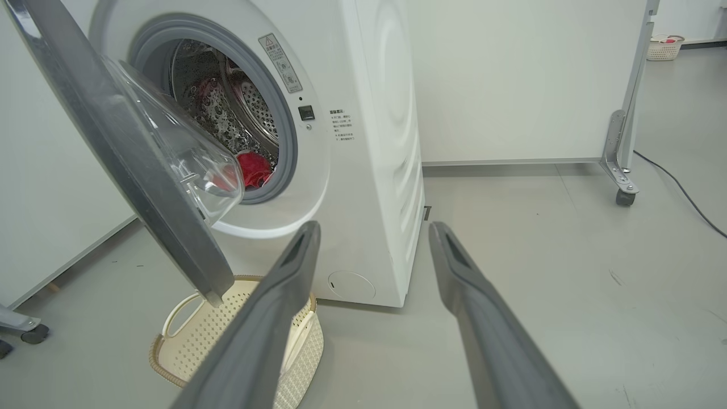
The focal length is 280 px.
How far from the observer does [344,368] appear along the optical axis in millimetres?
574

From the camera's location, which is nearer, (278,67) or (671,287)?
(278,67)

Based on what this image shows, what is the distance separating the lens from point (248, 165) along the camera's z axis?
2.135 ft

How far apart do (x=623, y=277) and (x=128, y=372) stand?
1.189 meters

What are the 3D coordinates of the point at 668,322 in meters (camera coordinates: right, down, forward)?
(0.601, 0.187, 0.526)

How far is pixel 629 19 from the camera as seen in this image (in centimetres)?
67.1

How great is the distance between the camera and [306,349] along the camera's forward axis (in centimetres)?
49.9

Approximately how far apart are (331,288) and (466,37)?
0.785 m

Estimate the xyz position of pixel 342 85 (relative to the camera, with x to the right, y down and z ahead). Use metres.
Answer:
(-0.029, -0.190, 0.376)

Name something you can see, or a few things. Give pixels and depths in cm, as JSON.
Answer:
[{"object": "clothes", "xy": [253, 167], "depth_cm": 65.3}]

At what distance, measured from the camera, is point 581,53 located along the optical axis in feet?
2.438

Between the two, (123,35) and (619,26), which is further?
(619,26)

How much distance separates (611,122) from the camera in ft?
2.721

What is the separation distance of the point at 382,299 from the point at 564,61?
0.820 meters

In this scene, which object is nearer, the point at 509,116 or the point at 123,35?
the point at 123,35

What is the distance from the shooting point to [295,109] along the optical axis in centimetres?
43.0

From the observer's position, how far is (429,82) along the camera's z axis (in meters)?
0.881

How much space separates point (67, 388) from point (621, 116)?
166.6cm
